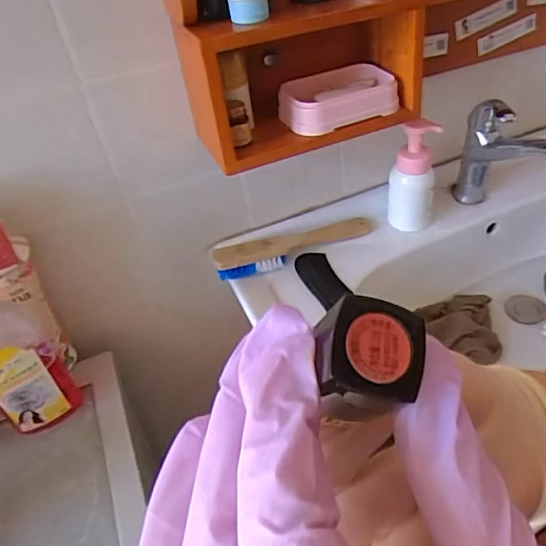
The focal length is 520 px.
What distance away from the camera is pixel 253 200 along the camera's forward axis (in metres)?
0.72

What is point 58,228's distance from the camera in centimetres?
64.1

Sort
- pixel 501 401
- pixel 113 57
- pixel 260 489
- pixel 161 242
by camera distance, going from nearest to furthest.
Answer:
pixel 260 489 < pixel 501 401 < pixel 113 57 < pixel 161 242

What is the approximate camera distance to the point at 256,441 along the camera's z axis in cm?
10.5

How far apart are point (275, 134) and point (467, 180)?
0.34 m

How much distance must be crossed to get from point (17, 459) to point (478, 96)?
30.76 inches

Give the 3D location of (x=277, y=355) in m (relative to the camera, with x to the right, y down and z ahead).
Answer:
(0.001, 0.018, 0.118)

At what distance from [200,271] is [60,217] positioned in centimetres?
20.1

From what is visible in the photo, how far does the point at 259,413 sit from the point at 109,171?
56.4 cm

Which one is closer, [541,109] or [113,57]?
[113,57]

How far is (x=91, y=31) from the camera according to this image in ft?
1.73

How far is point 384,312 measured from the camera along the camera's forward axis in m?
0.11

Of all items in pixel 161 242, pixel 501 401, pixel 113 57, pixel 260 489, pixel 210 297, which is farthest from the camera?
pixel 210 297

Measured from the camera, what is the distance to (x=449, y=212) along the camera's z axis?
2.499 ft

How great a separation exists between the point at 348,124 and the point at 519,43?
373 millimetres

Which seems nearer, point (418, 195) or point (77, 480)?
point (77, 480)

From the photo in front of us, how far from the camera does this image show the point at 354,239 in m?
0.75

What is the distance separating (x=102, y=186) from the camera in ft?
2.06

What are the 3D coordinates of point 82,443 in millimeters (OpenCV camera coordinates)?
(-211, 187, 633)

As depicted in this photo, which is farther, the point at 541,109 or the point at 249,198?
the point at 541,109

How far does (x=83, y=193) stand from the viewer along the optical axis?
0.63 m

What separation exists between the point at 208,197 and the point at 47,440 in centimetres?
33.5

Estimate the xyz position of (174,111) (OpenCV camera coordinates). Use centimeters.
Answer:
(-11.5, -19.0, 60.9)
